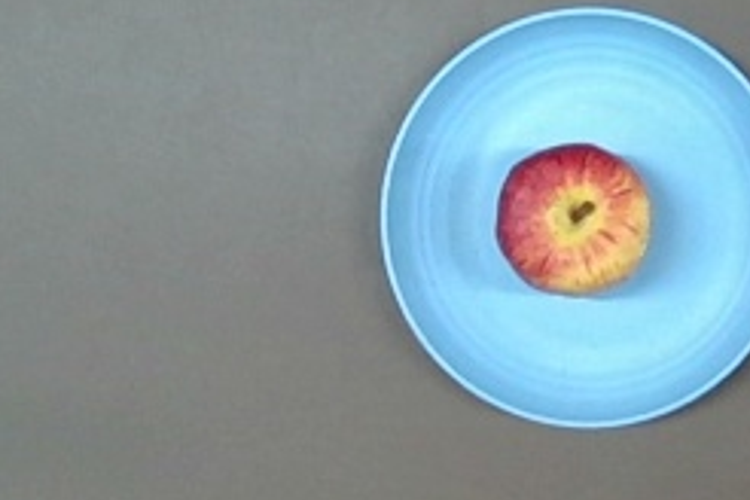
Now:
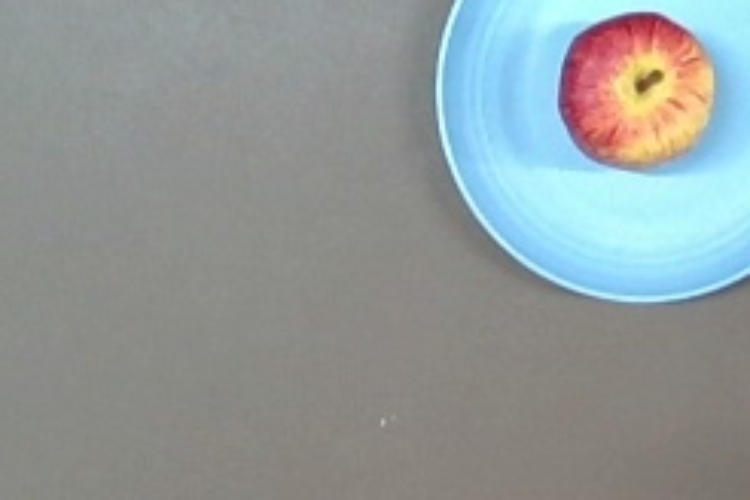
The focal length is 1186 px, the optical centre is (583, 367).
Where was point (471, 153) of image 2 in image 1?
[417, 276]
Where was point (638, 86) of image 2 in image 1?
[571, 217]
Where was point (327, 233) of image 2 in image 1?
[280, 350]
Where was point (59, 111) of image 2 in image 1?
[27, 228]
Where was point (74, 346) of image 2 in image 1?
[36, 454]
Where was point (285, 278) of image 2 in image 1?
[238, 393]
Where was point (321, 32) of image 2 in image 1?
[276, 155]
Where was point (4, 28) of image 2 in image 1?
out of view
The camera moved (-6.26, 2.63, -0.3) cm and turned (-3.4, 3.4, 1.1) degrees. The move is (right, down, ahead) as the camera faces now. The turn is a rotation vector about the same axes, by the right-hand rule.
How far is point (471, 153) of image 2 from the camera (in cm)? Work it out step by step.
In image 1: (417, 276)
Lens distortion: small
With the camera's turn undone = (417, 276) rotated by (3.4, -3.4, -1.1) degrees = (341, 207)
Shift in x = 341 - 471 = -130 px
Pixels from centre = 341 - 583 = -242 px
Depth = (focal length * move right - pixels from centre * move ahead) / shift = (1186 * (-6.26) - (-242) * (-0.3)) / (-130) = (-7424.36 - 72.6) / (-130) = -7496.96 / (-130) = 57.7 cm
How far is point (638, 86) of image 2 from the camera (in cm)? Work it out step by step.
In image 1: (571, 217)
Lens distortion: small
With the camera's turn undone = (571, 217) rotated by (3.4, -3.4, -1.1) degrees = (496, 145)
Shift in x = 496 - 638 = -142 px
Pixels from centre = 496 - 583 = -87 px
Depth = (focal length * move right - pixels from centre * move ahead) / shift = (1186 * (-6.26) - (-87) * (-0.3)) / (-142) = (-7424.36 - 26.1) / (-142) = -7450.46 / (-142) = 52.5 cm
